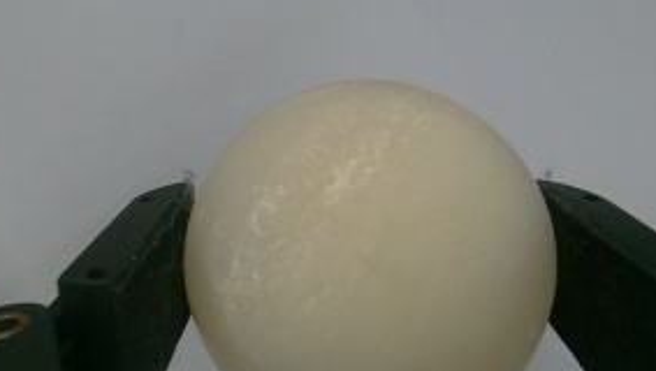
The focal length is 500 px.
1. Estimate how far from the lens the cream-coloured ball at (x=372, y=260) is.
7.5 centimeters.
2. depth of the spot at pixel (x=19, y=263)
18.1 centimeters.
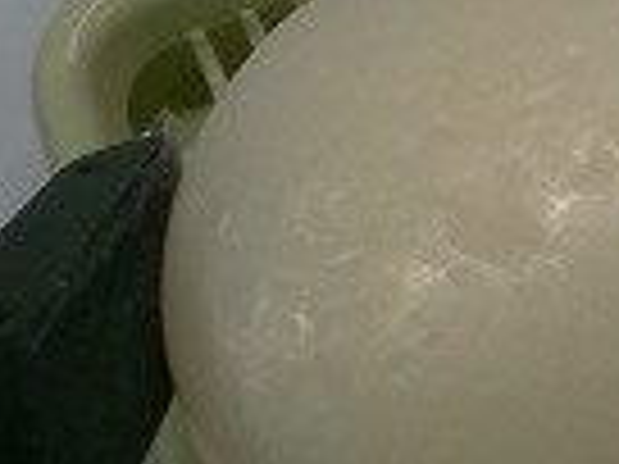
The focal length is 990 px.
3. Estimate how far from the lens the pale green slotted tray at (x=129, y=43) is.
14.9 centimeters.
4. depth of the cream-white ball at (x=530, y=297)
7.3 centimeters.
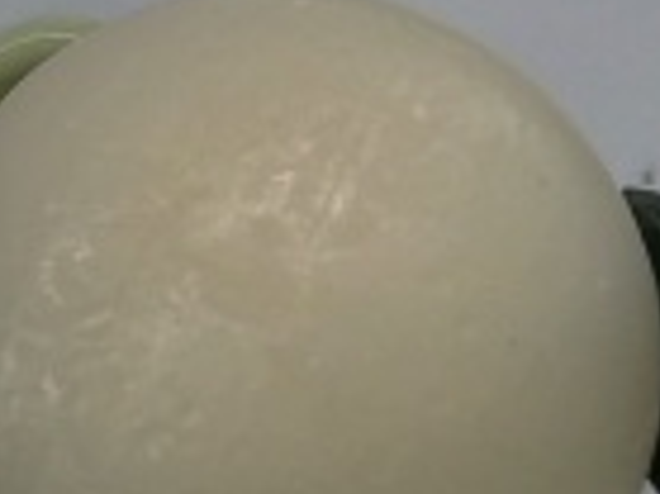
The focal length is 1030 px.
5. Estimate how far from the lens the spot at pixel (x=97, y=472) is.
7.4 centimeters.
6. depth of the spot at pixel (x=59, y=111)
8.3 centimeters.
